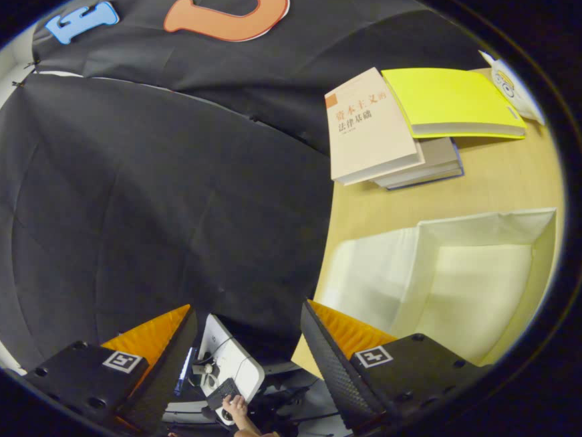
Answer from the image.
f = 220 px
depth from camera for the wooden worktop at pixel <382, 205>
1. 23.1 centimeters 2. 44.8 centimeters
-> 2.
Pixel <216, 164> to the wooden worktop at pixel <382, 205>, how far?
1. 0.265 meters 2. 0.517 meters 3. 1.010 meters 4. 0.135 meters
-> 2.
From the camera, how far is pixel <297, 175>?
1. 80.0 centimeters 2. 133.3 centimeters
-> 1.
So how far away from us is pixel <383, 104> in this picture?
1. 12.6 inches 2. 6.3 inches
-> 1.
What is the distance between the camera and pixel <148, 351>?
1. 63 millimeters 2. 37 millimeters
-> 1.
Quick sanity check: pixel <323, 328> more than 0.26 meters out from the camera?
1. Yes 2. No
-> 2.
